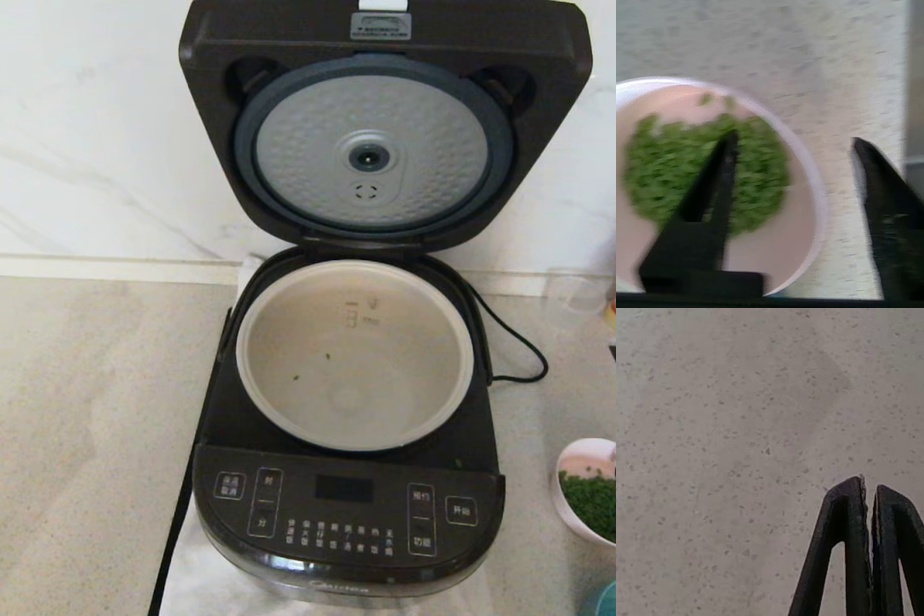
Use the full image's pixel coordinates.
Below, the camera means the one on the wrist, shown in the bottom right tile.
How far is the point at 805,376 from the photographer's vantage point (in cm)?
42.8

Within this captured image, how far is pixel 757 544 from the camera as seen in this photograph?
0.337 metres

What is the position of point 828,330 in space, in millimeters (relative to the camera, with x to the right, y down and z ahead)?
(48, -105, 460)

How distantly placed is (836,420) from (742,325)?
12.7 centimetres

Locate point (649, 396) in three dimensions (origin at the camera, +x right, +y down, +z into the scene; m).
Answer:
(-0.087, -0.046, 0.419)

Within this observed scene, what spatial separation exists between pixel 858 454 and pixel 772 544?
0.091m

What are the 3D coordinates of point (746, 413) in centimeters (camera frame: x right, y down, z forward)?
(-1.6, -3.4, 40.6)

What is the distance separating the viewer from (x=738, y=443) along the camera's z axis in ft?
1.272

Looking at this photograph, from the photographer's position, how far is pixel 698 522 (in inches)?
13.72

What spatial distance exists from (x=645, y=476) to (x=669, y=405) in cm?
6.5

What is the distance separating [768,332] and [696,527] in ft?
0.621

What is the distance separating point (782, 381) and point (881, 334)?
0.096m

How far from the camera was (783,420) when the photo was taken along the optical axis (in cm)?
40.0

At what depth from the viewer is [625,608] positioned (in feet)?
1.035

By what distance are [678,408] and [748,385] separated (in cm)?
5.5

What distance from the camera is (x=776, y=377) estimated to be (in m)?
0.428

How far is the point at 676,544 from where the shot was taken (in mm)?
340

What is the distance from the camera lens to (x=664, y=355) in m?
0.448
